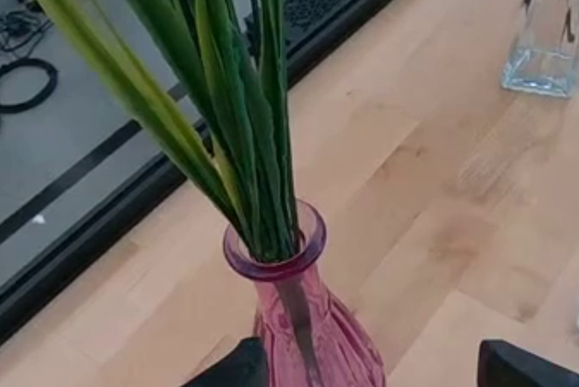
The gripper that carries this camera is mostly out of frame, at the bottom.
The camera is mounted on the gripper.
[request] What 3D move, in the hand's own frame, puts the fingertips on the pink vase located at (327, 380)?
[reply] left 0.8 cm; down 6.9 cm; forward 11.4 cm
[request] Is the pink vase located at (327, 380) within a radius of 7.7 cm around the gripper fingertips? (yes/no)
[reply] no
